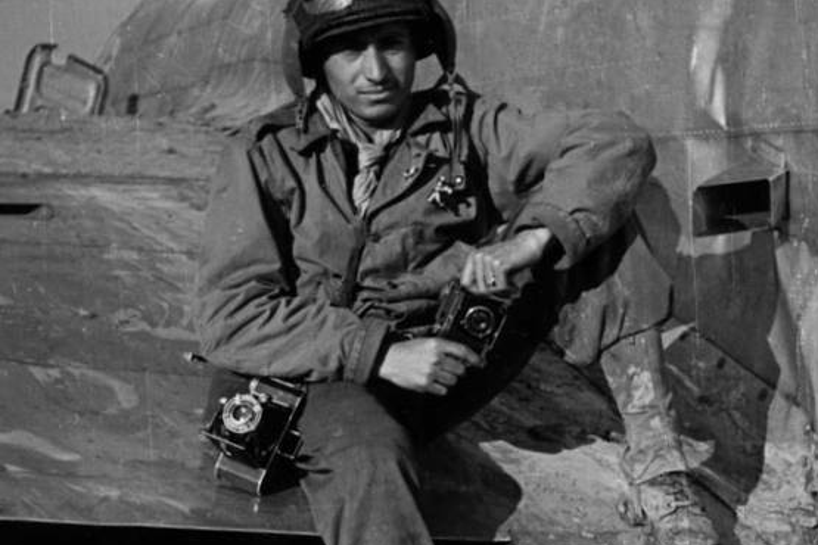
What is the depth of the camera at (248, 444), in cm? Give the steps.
Opposite edges: (255, 378), (255, 495)
Real size: about 27.1 cm
Size in the image = 495 - 378 = 117 px
Focal length: about 1560 px
Depth = focal length * real size / size in the image = 1560 * 27.1 / 117 = 361.3 cm
